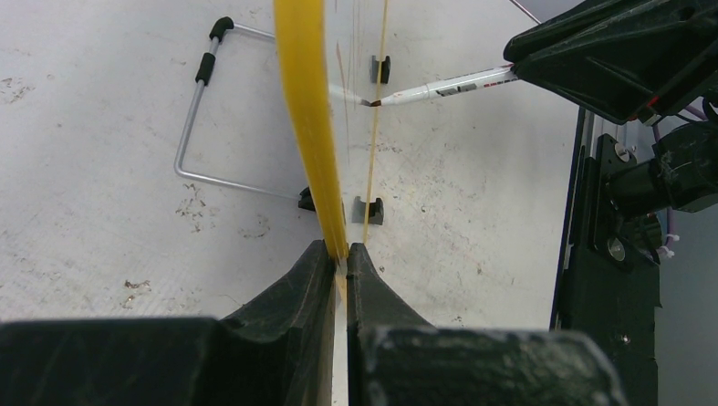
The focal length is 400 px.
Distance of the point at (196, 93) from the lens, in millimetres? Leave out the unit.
318
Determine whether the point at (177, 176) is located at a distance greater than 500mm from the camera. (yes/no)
no
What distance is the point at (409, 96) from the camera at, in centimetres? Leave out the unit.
24.0
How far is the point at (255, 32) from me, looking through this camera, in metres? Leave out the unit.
0.362
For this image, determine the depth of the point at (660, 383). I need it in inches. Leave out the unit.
17.4
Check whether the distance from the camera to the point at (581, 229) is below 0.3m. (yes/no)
no
